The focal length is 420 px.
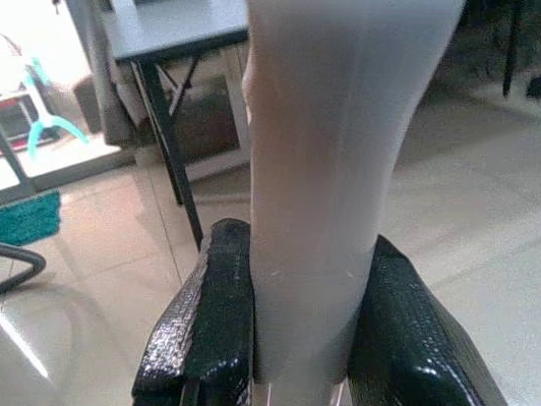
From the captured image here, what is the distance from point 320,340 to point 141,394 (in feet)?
0.096

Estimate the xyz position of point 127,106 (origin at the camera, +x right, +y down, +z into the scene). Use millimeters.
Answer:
(-476, -321, 1364)

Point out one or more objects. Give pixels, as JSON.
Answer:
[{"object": "pale grey broom handle", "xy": [335, 112]}]

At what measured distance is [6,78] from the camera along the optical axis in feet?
4.489

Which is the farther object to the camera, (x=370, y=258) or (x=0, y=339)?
(x=0, y=339)

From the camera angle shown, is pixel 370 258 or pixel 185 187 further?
pixel 185 187

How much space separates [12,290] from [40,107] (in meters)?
0.677

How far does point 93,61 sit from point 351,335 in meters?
1.464

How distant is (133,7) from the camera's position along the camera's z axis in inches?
41.51

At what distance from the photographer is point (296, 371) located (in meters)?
0.073

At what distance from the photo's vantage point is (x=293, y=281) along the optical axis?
62mm

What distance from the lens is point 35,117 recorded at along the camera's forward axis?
4.795 feet

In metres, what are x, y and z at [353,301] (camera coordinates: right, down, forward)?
(0.013, 0.016, 0.067)

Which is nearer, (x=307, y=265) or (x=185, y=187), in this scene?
(x=307, y=265)

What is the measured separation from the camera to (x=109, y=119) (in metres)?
1.379

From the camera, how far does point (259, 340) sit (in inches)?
2.82

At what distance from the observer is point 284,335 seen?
6.8 centimetres
